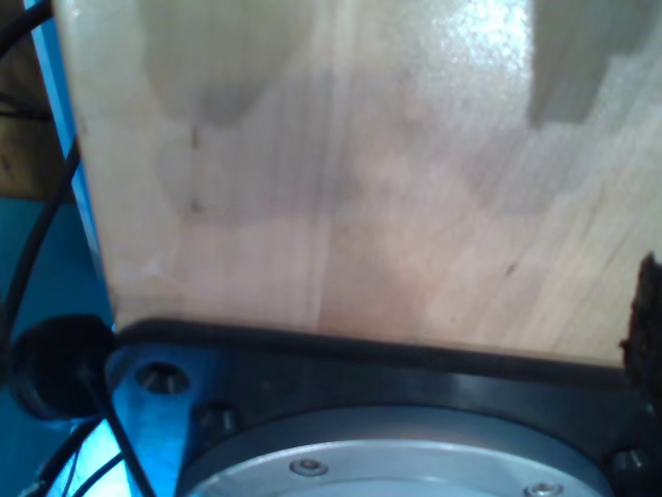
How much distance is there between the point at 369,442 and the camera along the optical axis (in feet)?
0.435

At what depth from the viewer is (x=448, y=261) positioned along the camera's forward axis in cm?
12.0

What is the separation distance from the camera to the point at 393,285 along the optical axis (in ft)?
0.410

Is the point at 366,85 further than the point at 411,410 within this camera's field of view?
No

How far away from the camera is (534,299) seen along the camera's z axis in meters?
0.126

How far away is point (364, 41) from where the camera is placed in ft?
0.300

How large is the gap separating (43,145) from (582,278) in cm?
115.0

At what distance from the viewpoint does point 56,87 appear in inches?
35.33

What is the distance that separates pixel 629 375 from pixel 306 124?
87 millimetres

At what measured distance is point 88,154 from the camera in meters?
0.106

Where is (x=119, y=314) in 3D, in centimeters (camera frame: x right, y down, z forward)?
(-4.4, 1.3, 13.4)

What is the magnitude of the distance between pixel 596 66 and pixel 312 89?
0.042 metres

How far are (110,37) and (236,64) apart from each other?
0.061ft

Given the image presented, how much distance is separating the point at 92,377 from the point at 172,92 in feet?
0.246

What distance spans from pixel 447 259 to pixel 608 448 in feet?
0.241

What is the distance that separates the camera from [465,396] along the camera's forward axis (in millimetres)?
140

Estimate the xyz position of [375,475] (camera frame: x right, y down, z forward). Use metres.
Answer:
(0.010, 0.049, 0.140)

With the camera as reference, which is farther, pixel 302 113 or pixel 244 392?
pixel 244 392

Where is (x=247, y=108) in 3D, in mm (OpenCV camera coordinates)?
(-13, -23, 99)

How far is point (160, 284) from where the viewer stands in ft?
0.418
